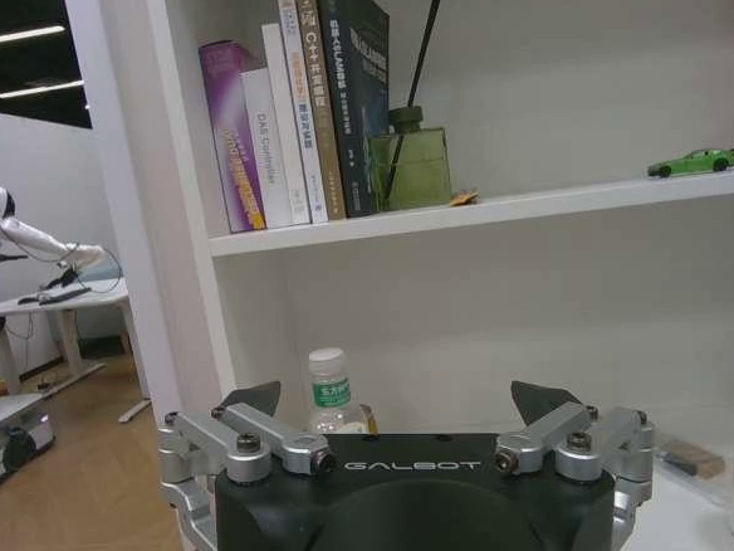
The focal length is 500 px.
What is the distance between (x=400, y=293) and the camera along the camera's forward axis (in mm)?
736

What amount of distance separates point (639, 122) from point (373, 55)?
0.366 m

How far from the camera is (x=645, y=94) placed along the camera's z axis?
652 mm

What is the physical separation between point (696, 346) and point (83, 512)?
2.301 m

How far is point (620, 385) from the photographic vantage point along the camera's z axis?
0.722 metres

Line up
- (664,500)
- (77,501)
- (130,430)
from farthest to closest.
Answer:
(130,430) > (77,501) > (664,500)

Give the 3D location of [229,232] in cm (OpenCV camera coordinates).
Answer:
(-15.5, -4.9, 55.9)

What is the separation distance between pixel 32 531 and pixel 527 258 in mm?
2261

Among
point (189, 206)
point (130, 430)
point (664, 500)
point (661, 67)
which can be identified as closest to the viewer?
point (189, 206)

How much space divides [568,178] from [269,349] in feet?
1.539

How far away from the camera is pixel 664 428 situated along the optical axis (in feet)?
2.208

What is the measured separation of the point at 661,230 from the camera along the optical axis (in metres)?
0.678

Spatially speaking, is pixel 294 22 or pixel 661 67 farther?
pixel 661 67

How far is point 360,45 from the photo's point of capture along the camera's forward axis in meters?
0.565

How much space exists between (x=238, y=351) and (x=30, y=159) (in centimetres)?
471.5

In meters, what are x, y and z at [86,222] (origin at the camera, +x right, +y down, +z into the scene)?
(-2.691, -0.511, 4.736)

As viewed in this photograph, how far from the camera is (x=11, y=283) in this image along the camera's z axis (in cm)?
371.9

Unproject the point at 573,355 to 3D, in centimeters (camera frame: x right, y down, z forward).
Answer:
(30.4, 11.8, 72.2)

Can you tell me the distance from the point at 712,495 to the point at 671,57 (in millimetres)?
536

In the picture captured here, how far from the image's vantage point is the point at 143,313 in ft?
2.593

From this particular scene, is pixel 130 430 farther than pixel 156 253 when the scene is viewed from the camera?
Yes

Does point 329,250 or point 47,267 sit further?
point 47,267

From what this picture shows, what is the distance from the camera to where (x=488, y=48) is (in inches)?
26.13
